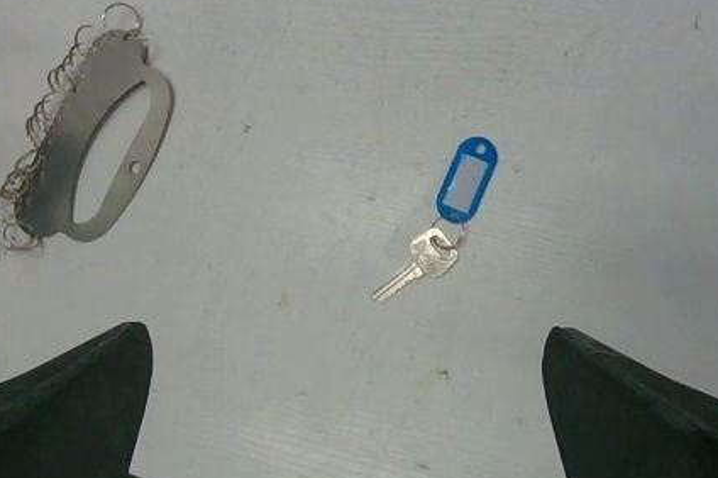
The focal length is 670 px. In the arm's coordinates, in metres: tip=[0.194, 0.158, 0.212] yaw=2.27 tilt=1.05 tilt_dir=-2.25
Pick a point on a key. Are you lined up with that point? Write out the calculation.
Key: pixel (436, 255)
Going straight down, the gripper lands at: (474, 352)
Error right in the picture ≈ -0.020 m
Error up in the picture ≈ 0.052 m
Picture right, in the arm's axes = (cos(yaw), sin(yaw)) = (cos(2.27), sin(2.27)) = (-0.644, 0.765)
Picture up, in the arm's axes = (-sin(yaw), cos(yaw)) = (-0.765, -0.644)
Move = error right × picture right + error up × picture up = -0.020 × (-0.644, 0.765) + 0.052 × (-0.765, -0.644) = (-0.027, -0.049) m
New position = tip + move = (0.194, 0.158) + (-0.027, -0.049) = (0.167, 0.109) m
Length of the move = √((-0.027)² + (-0.049)²) = 0.056 m
Lined up (within 0.02 m)? 0.056 ≥ 0.02, so no
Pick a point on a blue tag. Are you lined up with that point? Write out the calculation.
Blue tag: pixel (473, 165)
Going straight down, the gripper lands at: (474, 352)
Error right in the picture ≈ 0.002 m
Error up in the picture ≈ 0.100 m
Picture right, in the arm's axes = (cos(yaw), sin(yaw)) = (cos(2.27), sin(2.27)) = (-0.644, 0.765)
Picture up, in the arm's axes = (-sin(yaw), cos(yaw)) = (-0.765, -0.644)
Move = error right × picture right + error up × picture up = 0.002 × (-0.644, 0.765) + 0.100 × (-0.765, -0.644) = (-0.078, -0.063) m
New position = tip + move = (0.194, 0.158) + (-0.078, -0.063) = (0.116, 0.095) m
Length of the move = √((-0.078)² + (-0.063)²) = 0.100 m
Lined up (within 0.02 m)? 0.100 ≥ 0.02, so no
